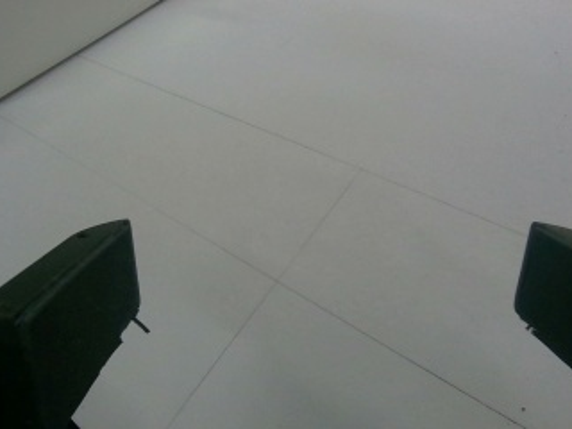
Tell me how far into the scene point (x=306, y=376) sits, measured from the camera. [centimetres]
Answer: 18.1
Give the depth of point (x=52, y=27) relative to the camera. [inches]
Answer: 13.4
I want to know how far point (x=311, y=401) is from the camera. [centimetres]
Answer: 17.4
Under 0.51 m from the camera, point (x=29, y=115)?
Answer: Yes
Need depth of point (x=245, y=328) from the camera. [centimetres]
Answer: 19.8
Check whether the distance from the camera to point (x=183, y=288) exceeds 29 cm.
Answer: No
